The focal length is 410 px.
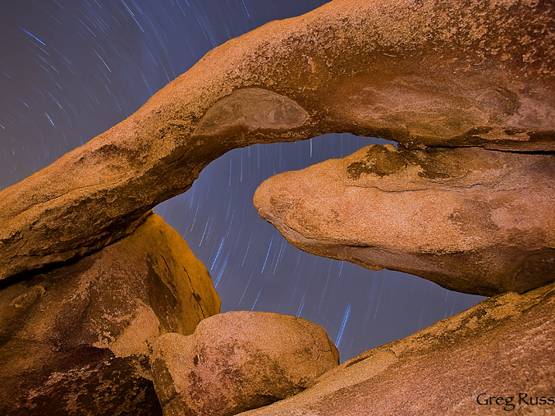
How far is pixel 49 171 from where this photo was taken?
319cm

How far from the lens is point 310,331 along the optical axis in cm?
356

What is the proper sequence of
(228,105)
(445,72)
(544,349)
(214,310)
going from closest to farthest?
(544,349)
(445,72)
(228,105)
(214,310)

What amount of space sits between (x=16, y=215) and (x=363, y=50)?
2.81 m

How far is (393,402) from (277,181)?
190 cm

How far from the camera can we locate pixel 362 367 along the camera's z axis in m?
2.74

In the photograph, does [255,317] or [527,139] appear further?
[255,317]

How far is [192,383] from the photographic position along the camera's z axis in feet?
11.2

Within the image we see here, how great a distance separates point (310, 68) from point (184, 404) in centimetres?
284

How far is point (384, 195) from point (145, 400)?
2845 mm

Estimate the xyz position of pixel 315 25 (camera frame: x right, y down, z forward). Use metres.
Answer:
(0.25, -1.19, 2.66)

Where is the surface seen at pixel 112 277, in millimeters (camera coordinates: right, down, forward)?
(-1557, 659, 3847)

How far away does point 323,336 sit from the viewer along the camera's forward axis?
3.63 meters

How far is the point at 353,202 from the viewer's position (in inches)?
122

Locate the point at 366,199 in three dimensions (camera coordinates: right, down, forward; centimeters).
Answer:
(67, -6, 309)

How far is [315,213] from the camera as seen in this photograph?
315cm

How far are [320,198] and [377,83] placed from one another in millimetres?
953

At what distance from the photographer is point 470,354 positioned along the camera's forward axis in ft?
7.20

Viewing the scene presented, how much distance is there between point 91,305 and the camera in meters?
3.65

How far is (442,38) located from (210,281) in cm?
406

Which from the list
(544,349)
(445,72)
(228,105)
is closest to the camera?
(544,349)

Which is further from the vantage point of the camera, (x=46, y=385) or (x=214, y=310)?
(x=214, y=310)

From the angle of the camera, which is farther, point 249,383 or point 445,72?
point 249,383
